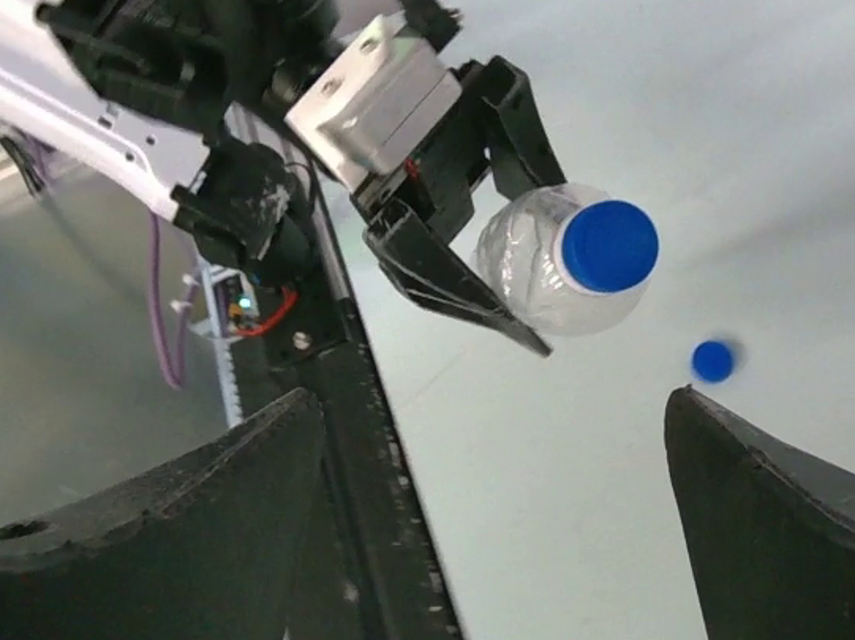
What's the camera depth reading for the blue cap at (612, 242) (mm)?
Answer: Approx. 217 millimeters
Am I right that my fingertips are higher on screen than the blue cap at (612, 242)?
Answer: No
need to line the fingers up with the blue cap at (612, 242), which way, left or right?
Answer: Right
